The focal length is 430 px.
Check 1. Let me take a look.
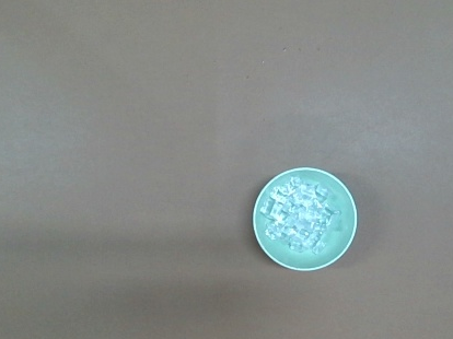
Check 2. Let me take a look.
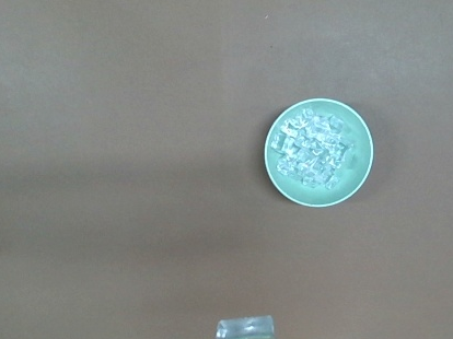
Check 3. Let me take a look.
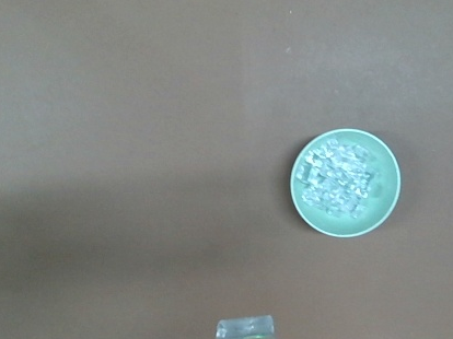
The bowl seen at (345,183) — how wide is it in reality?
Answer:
About 13.7 centimetres
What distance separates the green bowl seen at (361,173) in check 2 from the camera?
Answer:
About 53.7 centimetres
